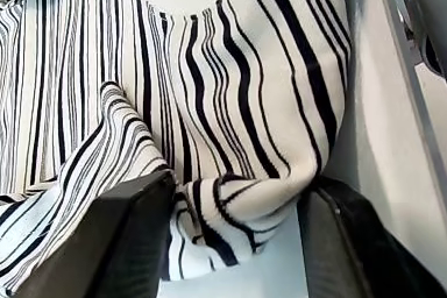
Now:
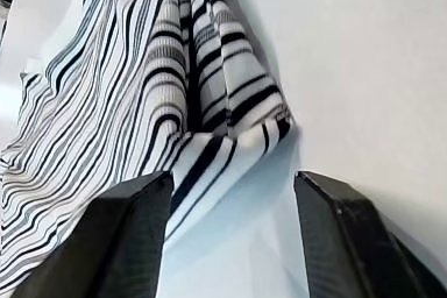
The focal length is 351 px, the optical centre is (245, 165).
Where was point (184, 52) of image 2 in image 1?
moved
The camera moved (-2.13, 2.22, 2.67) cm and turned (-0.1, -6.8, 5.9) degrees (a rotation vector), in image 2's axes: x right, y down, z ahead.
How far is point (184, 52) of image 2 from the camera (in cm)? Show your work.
In image 1: it moved, so can't triangulate
Estimated depth ≈ 14.4 cm
